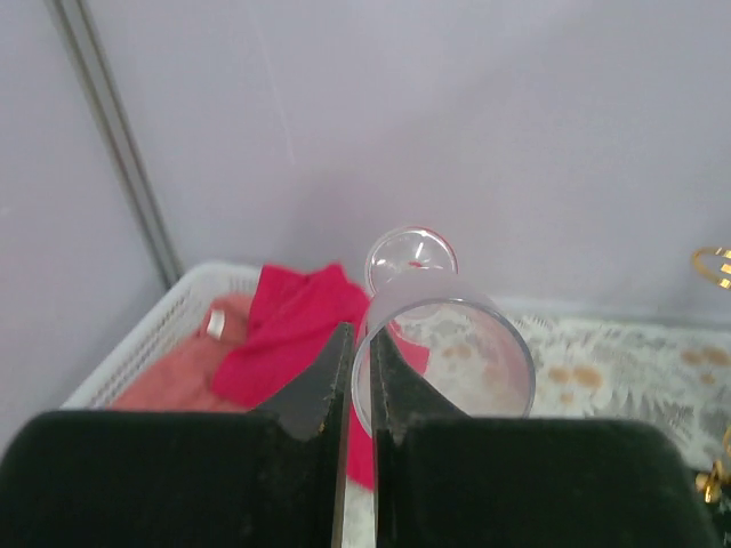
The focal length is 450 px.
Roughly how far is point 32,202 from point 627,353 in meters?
0.811

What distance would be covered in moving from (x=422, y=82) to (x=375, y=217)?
0.205 metres

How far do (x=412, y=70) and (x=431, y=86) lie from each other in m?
0.029

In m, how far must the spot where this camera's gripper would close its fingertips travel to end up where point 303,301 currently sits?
0.420

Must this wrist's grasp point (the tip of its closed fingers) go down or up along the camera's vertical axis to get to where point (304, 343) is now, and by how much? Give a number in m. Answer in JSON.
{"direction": "down", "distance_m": 0.058}

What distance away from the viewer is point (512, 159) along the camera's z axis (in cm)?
57.7

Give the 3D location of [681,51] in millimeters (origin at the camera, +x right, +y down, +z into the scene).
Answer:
(339, -248, 475)

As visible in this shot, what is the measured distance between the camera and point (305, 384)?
0.308ft

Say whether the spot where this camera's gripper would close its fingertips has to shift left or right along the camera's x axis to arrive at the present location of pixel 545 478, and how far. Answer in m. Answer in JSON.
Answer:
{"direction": "right", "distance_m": 0.017}

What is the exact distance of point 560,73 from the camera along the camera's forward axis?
50.1 cm

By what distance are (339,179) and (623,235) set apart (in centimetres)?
42.0

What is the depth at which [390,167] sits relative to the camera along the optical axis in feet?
1.974

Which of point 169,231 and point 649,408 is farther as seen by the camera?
point 169,231

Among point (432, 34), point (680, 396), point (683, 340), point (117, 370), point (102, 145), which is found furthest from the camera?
point (683, 340)

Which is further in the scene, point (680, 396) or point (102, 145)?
point (680, 396)

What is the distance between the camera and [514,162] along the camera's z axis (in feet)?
1.905

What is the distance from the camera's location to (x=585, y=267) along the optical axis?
692 mm

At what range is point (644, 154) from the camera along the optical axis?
556mm

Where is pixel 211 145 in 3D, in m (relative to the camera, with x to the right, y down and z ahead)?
(-0.213, -0.184, 0.602)

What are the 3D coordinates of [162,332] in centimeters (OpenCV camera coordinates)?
(-27.1, 6.9, 58.3)

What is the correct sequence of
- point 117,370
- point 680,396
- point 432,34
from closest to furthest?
1. point 432,34
2. point 117,370
3. point 680,396

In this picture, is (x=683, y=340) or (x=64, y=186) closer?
(x=64, y=186)

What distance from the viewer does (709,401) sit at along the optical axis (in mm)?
614

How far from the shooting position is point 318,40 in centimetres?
49.9

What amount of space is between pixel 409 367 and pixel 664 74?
1.848 feet

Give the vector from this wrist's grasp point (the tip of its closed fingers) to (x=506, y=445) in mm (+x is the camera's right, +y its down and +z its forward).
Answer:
(14, -6, -116)

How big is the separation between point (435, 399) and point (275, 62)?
1.738ft
